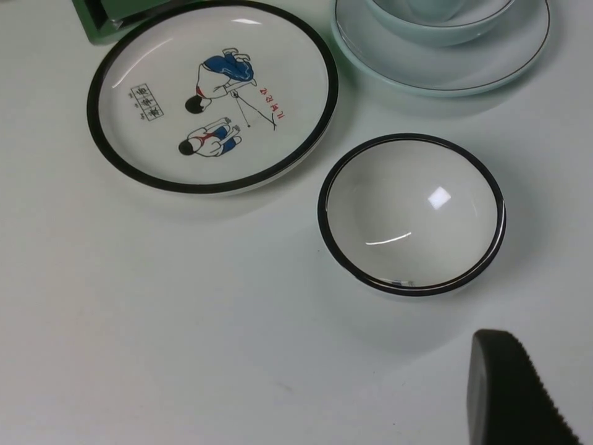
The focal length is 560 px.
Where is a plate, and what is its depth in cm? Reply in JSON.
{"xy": [211, 99], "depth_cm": 43.9}
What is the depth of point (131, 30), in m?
0.45
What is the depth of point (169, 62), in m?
0.45
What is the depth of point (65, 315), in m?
0.37
